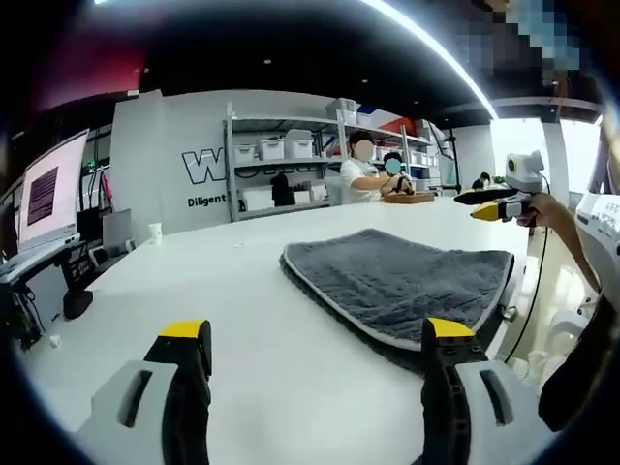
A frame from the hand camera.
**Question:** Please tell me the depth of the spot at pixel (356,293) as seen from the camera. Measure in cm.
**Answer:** 22 cm

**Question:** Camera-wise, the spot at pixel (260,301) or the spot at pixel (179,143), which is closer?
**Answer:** the spot at pixel (260,301)

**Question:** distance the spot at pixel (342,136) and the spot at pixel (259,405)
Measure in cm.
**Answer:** 291 cm

